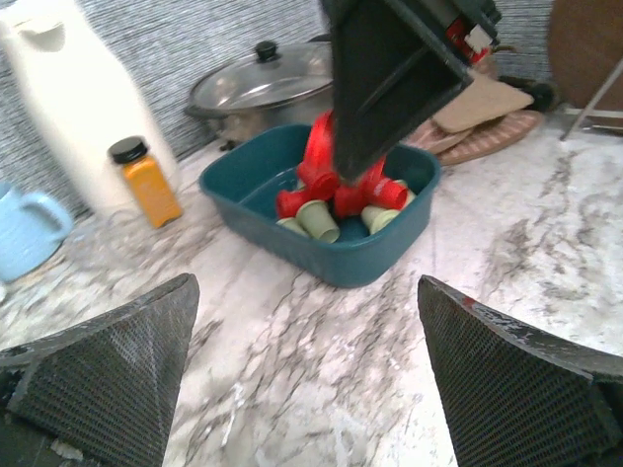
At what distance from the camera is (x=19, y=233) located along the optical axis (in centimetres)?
43.6

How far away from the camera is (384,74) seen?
0.577 feet

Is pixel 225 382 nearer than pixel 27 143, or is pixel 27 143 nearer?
pixel 225 382

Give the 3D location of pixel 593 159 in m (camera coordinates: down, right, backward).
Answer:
(-0.083, 0.315, -0.428)

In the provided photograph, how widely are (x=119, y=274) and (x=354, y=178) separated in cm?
33.8

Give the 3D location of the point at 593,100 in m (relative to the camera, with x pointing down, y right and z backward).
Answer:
(-0.148, 0.313, -0.426)

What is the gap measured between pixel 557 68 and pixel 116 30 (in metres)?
0.597

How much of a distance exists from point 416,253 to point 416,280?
0.035 m

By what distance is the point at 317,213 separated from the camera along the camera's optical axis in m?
0.393

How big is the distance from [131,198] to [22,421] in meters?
0.474

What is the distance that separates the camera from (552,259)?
336 millimetres

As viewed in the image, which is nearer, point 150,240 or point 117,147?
point 117,147

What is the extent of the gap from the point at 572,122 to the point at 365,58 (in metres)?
0.445

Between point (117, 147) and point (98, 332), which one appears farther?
point (117, 147)

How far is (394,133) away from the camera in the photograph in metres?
0.189

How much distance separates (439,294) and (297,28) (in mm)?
804

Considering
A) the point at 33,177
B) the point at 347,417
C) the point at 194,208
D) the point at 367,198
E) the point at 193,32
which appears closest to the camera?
the point at 347,417

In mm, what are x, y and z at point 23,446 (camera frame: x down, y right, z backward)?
(36, -48, -64)

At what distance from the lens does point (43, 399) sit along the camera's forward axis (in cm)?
6.5

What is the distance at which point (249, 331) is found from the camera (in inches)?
13.33

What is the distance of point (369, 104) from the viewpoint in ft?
0.599

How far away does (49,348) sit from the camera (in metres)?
0.078

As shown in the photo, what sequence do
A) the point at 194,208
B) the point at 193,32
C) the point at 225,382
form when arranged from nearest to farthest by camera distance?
1. the point at 225,382
2. the point at 194,208
3. the point at 193,32
